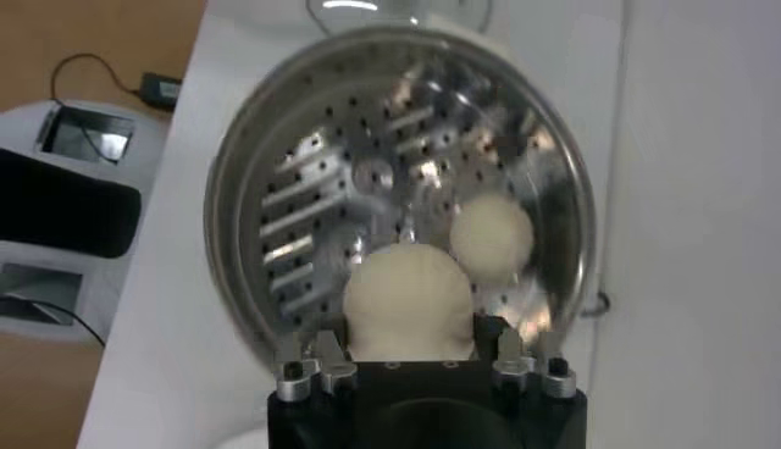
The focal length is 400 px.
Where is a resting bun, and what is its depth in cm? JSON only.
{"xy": [492, 239], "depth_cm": 32.9}
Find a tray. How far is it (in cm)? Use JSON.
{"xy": [330, 194], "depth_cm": 36.2}
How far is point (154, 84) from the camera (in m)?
1.15
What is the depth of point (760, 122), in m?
0.61
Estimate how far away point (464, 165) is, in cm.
38.1
